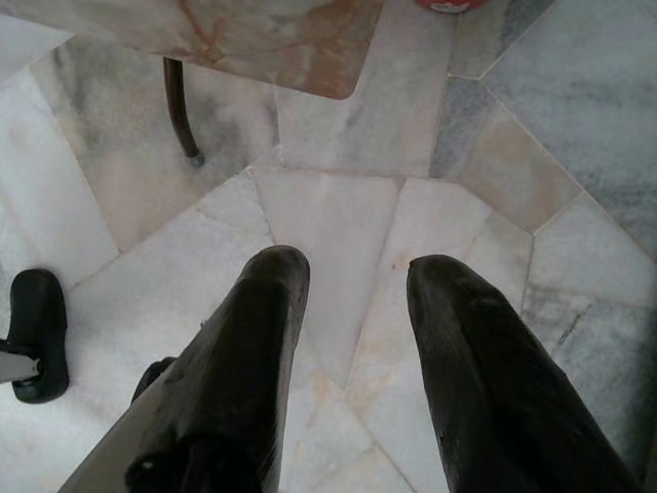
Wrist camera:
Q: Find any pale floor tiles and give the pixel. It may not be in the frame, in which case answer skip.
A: (339, 237)
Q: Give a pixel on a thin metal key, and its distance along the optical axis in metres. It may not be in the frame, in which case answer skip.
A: skip
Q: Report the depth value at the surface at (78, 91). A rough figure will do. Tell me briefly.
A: I'd say 0.63 metres.
